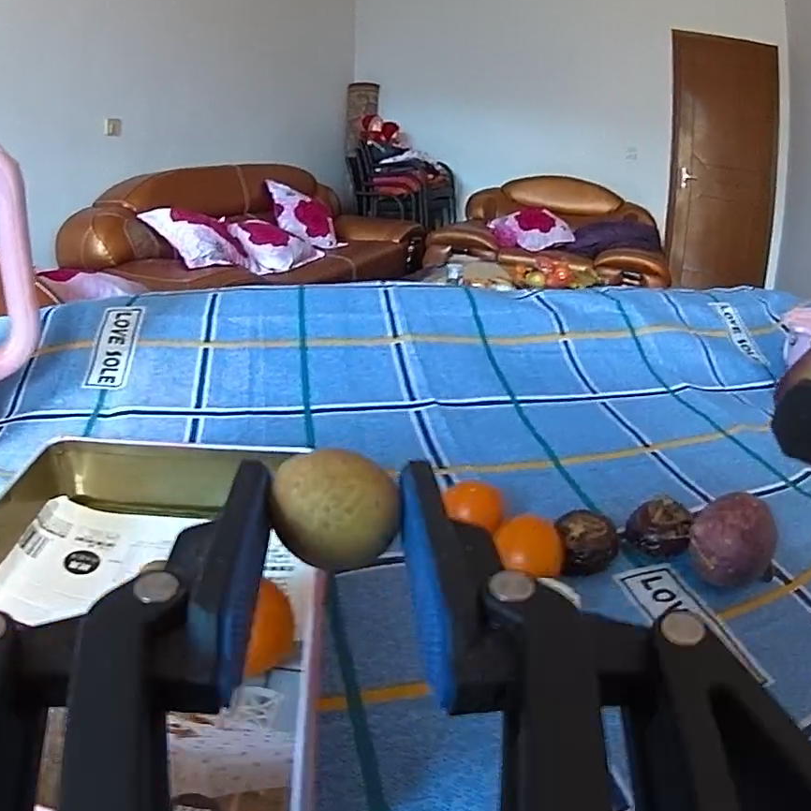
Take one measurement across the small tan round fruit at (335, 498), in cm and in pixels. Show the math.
Physical span ≈ 2.5 cm
Edge pixels: (335, 449), (335, 571)
Span in the image = 571 − 449 = 122 px
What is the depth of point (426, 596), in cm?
8.2
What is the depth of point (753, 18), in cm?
294.2
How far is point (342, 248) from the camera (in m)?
3.176
